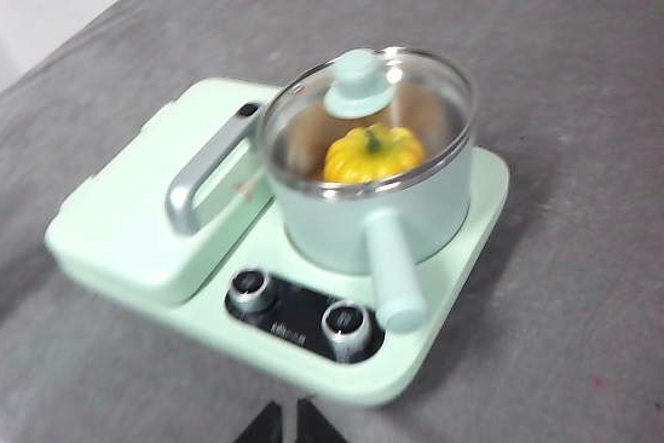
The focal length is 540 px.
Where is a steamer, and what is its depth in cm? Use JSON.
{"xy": [374, 223], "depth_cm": 36.6}
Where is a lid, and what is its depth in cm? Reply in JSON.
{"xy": [422, 102], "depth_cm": 41.1}
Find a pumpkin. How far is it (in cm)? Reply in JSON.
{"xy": [374, 150], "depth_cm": 42.5}
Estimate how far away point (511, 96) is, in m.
0.591
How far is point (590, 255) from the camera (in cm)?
44.8
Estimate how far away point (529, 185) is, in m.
0.509
